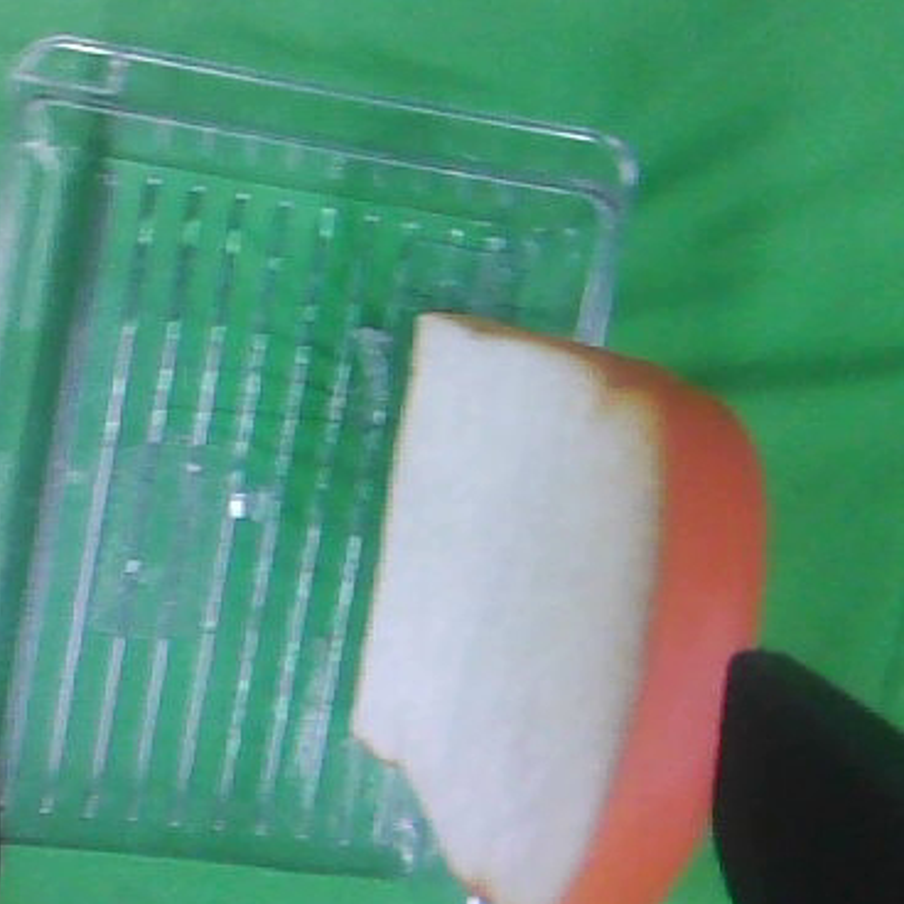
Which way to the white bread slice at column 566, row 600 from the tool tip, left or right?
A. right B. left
A
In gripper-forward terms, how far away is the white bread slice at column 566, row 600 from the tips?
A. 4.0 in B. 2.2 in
A
